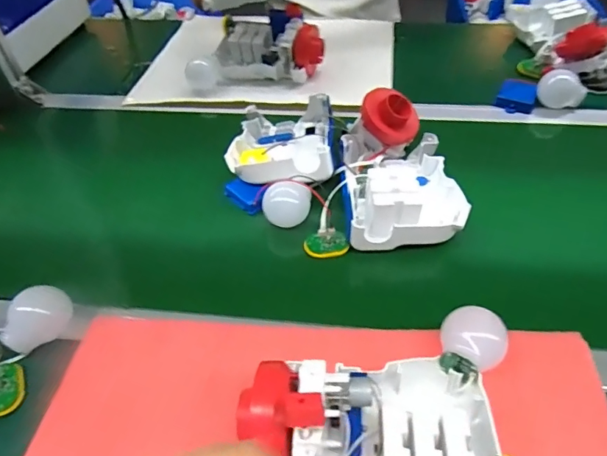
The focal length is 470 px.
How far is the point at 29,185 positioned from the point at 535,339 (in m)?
0.993

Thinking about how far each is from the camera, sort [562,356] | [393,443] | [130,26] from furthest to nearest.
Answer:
1. [130,26]
2. [562,356]
3. [393,443]

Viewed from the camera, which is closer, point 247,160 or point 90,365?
point 90,365

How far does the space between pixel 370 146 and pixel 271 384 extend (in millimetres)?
411

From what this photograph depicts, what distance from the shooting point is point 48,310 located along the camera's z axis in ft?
1.692

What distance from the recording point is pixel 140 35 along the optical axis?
42.52 inches

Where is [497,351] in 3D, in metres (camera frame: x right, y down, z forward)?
(0.177, 0.111, 0.425)

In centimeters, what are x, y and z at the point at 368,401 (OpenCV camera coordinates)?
(5.4, 14.5, 39.5)

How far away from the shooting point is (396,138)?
656mm

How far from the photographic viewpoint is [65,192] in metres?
1.037

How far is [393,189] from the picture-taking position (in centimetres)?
56.7

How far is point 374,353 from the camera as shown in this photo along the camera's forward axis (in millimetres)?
490

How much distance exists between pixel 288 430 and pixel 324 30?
2.453 ft

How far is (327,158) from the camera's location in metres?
0.609

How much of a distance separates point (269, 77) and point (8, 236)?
26.95 inches

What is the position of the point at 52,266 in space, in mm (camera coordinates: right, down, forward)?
(-570, 86, 1088)

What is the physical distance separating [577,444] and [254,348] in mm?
316

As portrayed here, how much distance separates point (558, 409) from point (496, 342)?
0.267 ft

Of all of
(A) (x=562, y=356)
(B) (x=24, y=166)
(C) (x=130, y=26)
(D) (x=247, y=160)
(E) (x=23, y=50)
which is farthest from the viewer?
(C) (x=130, y=26)

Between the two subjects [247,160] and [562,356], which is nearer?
[562,356]

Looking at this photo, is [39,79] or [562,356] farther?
[39,79]

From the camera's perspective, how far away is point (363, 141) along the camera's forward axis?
657mm

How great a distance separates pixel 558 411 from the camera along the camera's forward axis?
1.381 feet
